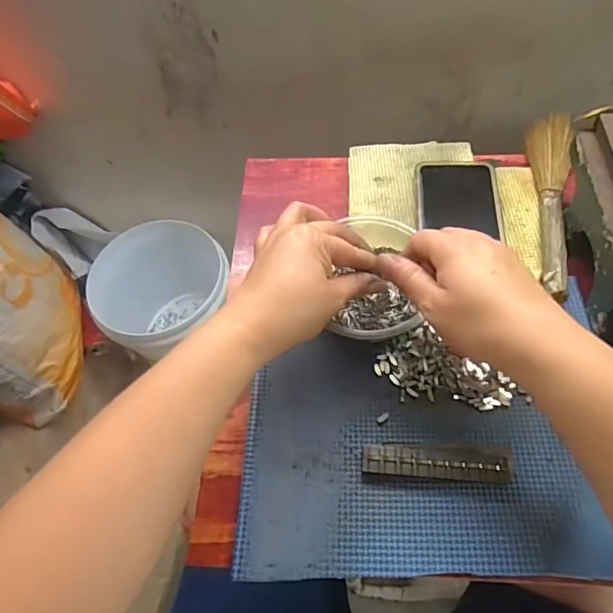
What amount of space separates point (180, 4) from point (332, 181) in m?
0.319

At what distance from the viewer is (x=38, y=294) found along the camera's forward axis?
857 millimetres

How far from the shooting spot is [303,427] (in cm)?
37.0

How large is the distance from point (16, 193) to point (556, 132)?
98.6 centimetres

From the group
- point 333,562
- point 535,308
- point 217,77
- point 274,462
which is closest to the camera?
point 535,308

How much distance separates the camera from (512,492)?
337 millimetres

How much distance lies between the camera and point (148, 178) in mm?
957

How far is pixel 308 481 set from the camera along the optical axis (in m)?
0.348

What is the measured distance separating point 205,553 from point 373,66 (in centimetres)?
61.2

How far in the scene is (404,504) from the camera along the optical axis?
1.102ft

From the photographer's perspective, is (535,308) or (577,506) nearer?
(535,308)

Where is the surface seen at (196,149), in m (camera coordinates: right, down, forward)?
(-0.187, -0.268, 0.825)

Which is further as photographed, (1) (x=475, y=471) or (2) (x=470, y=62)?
(2) (x=470, y=62)

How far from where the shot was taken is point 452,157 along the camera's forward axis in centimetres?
51.5

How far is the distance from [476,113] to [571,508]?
1.660ft

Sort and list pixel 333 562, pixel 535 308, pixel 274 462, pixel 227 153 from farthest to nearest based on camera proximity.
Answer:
pixel 227 153 → pixel 274 462 → pixel 333 562 → pixel 535 308

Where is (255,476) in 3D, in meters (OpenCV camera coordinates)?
(-0.037, 0.124, 0.353)

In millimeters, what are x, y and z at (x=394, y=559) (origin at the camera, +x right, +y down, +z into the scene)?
(58, 167, 319)

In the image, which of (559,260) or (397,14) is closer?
(559,260)

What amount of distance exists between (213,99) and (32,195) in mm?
553

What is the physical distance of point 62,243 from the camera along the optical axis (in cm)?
100.4

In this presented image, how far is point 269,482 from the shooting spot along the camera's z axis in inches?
13.79

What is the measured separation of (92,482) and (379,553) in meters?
0.189
